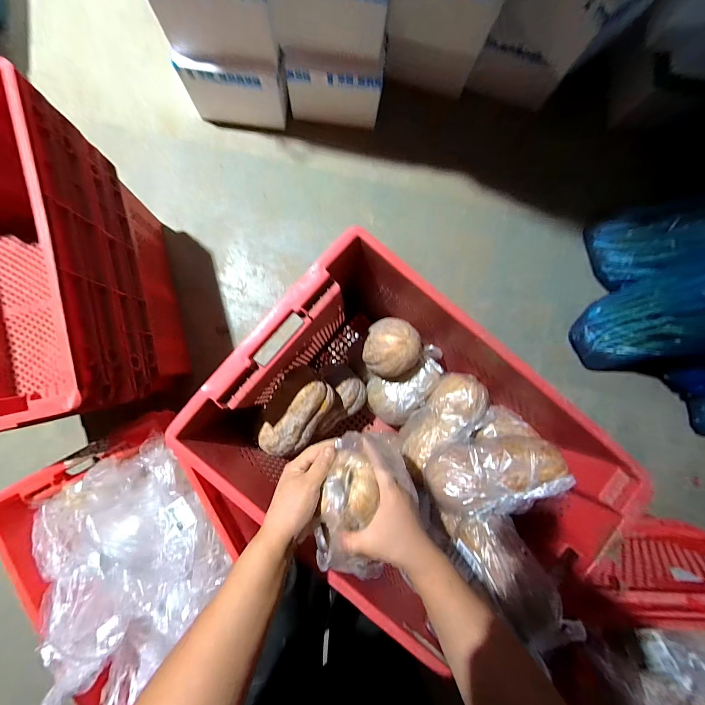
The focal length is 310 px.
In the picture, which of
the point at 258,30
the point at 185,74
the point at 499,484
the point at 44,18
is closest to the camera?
the point at 499,484

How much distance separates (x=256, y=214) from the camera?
105.8 cm

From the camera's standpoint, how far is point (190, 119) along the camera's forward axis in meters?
1.06

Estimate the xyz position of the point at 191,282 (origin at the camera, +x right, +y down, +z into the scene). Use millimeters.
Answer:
(-540, -236, 1033)

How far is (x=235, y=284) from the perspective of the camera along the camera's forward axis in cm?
104.3

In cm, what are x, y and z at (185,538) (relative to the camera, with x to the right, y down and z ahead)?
(-35.1, 39.1, 64.5)

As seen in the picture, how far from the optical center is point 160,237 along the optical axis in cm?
100.4

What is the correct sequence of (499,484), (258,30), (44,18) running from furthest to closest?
(44,18) > (258,30) > (499,484)

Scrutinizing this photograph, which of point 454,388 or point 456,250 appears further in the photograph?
point 456,250

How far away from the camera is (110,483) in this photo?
658 millimetres

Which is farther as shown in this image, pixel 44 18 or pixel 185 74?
pixel 44 18

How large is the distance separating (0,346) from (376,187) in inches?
47.73

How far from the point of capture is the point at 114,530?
26.60 inches

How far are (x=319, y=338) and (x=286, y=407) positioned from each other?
220 millimetres

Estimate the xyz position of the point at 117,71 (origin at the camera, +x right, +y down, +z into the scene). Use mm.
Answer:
(-809, -969, 1059)

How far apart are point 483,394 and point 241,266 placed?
862 millimetres

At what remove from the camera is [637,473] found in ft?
1.50

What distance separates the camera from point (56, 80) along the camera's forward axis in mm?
1015

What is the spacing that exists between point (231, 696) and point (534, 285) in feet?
4.02

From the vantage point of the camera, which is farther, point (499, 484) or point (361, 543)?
point (499, 484)

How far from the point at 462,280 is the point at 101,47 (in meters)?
1.52

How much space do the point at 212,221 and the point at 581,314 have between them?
1314 mm

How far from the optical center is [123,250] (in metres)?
0.75
